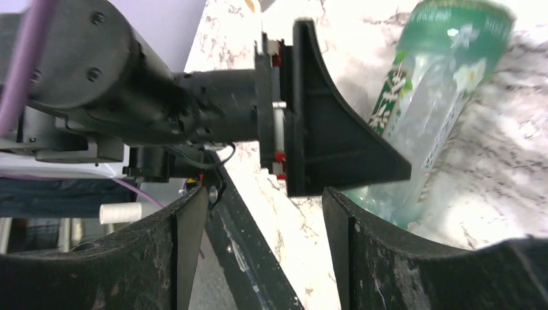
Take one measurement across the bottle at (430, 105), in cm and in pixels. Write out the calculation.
Real span ≈ 4.9 cm
Endpoints: (384, 82), (456, 119)
Span in the image = sqrt((456 - 384)^2 + (119 - 82)^2) = 81 px
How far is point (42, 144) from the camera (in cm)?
19.0
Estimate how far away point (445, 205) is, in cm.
21.9
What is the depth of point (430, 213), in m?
0.23
